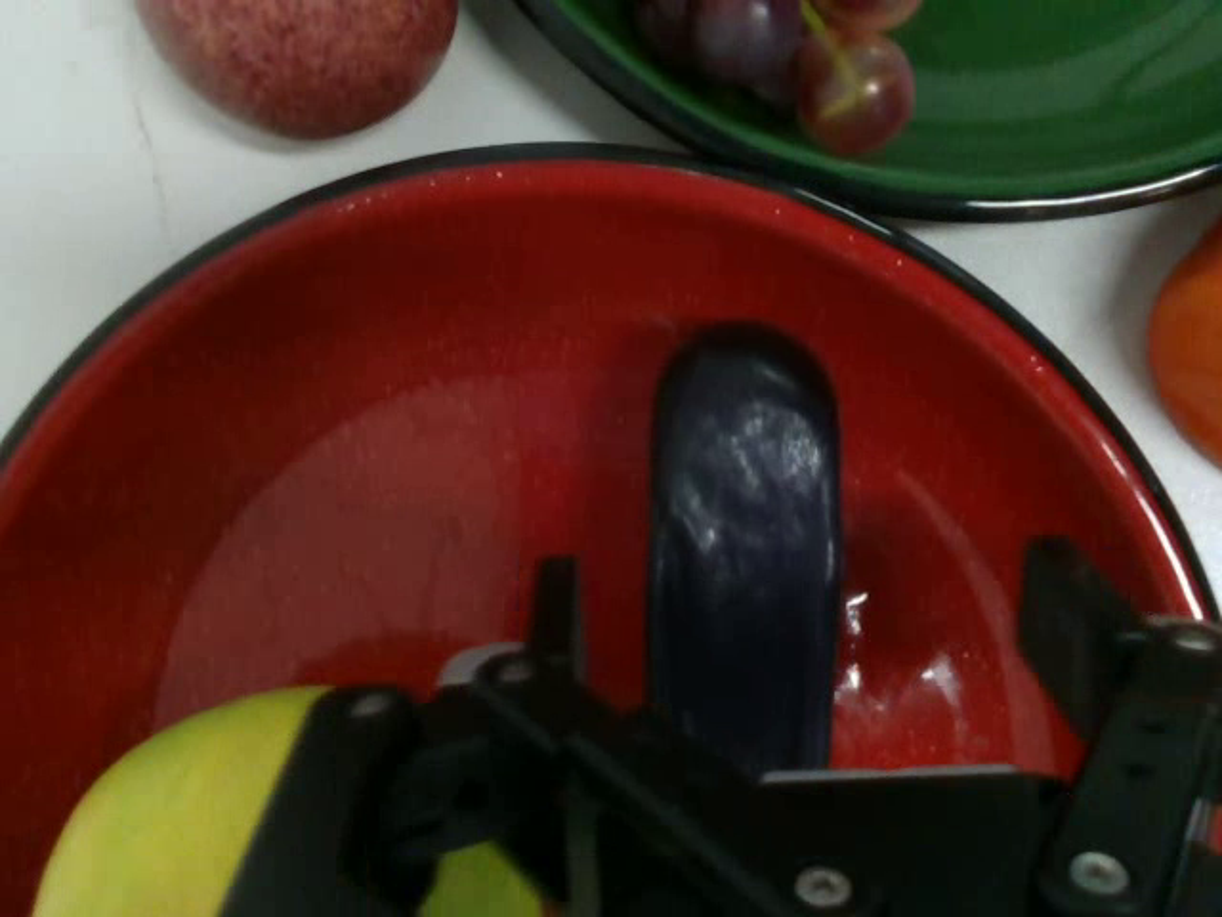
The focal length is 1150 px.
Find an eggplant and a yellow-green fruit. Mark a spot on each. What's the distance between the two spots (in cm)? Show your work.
Eggplant: at (745, 518), depth ~ 19.8 cm
Yellow-green fruit: at (163, 812), depth ~ 17.2 cm
Gap across the image ~ 9.8 cm
Depth gap = 19.8 - 17.2 = 2.6 cm
Total distance = sqrt(gap across the image**2 + depth gap**2) = sqrt(9.8**2 + 2.6**2) = 10.1 cm
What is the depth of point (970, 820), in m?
0.110
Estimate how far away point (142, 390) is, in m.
0.209
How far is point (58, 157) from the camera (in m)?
0.241
